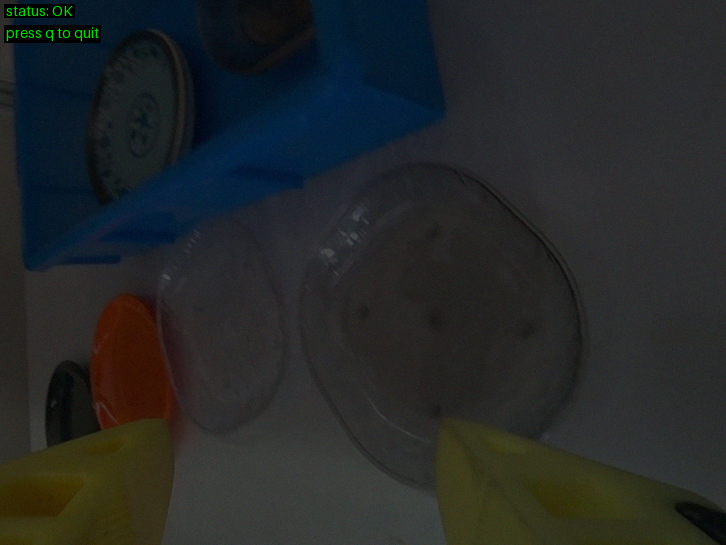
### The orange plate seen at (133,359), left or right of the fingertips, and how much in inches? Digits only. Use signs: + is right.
-6.1

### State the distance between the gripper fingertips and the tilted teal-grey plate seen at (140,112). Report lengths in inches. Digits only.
15.8

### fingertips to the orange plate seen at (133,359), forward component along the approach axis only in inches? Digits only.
12.5

